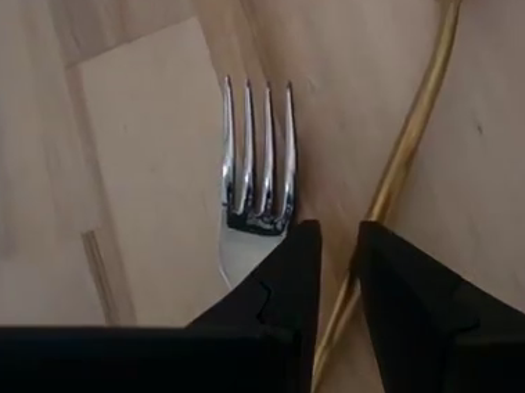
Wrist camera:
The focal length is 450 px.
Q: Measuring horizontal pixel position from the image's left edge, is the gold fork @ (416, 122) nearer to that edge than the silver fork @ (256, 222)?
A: No.
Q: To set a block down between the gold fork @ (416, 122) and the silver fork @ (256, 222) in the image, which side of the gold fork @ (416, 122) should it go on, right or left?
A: Left.
